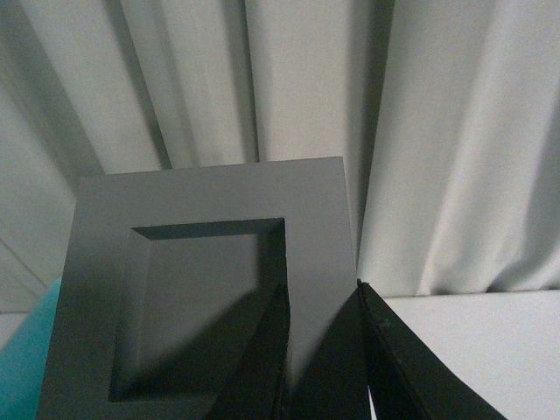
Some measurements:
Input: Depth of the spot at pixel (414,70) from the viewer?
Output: Around 26.9 centimeters
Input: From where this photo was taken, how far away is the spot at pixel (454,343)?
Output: Around 43.6 centimeters
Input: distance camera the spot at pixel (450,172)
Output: Around 33.1 centimeters
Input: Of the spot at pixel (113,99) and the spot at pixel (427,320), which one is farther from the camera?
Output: The spot at pixel (427,320)
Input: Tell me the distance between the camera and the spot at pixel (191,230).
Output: Around 11.1 centimeters
